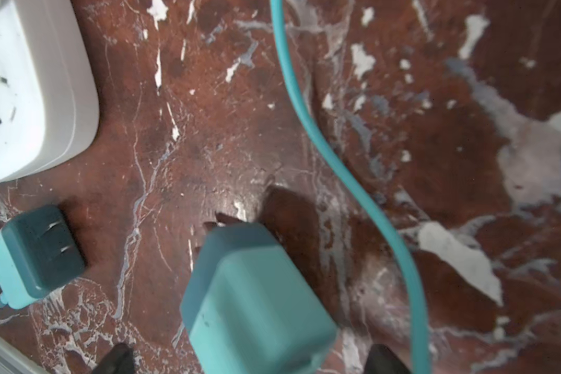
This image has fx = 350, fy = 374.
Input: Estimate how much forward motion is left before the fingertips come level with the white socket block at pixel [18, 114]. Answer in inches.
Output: That'd be 3.1 inches.
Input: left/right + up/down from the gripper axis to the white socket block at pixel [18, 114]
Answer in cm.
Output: The gripper should go 9.3 centimetres left and 3.6 centimetres up.
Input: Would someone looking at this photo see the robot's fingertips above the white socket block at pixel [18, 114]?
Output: No.
